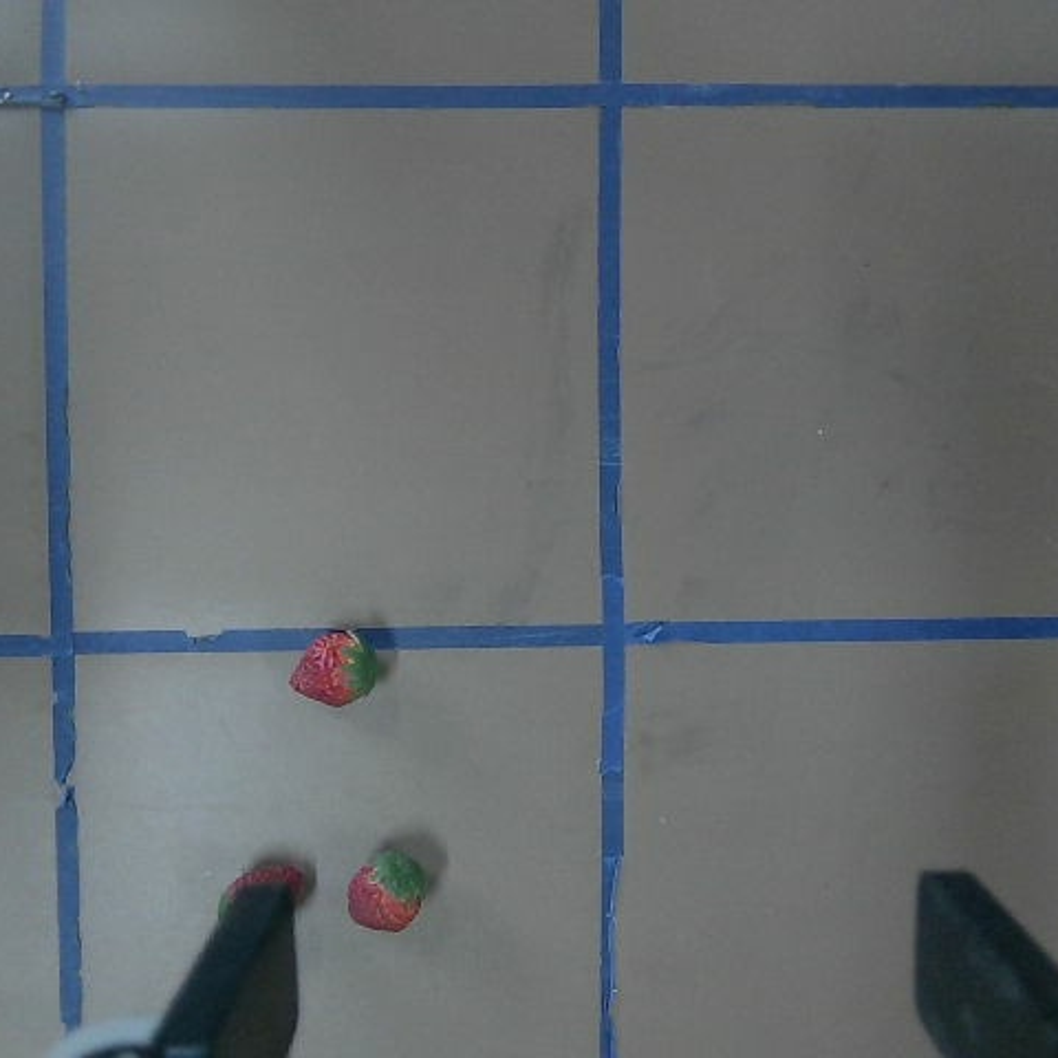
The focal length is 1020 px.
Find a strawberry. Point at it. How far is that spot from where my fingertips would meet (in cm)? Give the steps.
Where the fingertips would meet: pixel (598, 901), depth ≈ 16.0 cm
Strawberry: pixel (338, 671), depth ≈ 43.1 cm
Forward = object depth - fingertip depth = 43.1 - 16.0 = 27.1 cm
Right of the fingertips ≈ -8.9 cm
Down from the fingertips ≈ 0.0 cm
Total distance = √(forward² + right² + down²) = √(27.1² + (-8.9)² + 0.0²) = 28.5 cm
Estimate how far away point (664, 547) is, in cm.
45.9
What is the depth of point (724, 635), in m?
0.462
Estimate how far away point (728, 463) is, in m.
0.458
